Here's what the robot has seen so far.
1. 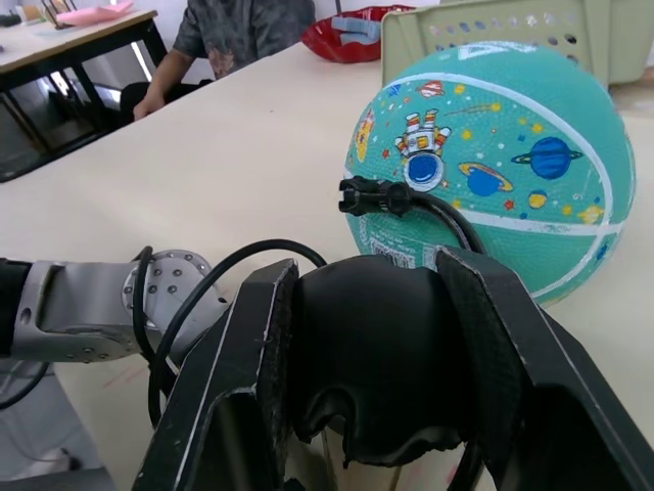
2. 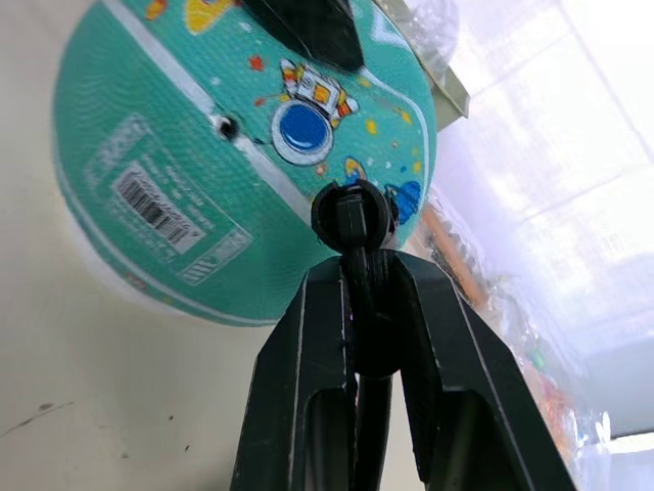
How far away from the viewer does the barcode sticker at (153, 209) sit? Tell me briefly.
Close to 12.6cm.
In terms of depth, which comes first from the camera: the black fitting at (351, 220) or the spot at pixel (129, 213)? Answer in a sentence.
The black fitting at (351, 220) is the nearer one.
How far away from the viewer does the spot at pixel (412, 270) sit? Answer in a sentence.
I'd say 8.6cm.
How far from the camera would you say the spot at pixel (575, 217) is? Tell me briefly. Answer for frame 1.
19.6cm, roughly.
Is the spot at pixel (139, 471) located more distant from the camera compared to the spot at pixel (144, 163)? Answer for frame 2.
yes
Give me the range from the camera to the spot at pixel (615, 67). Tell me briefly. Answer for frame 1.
Roughly 43.0cm.
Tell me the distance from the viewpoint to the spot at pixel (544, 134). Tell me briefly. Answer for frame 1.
Depth: 18.8cm.
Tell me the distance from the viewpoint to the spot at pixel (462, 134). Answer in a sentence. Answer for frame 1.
That's 20.0cm.
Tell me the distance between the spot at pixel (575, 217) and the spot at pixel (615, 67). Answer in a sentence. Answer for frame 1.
They're about 35.3cm apart.
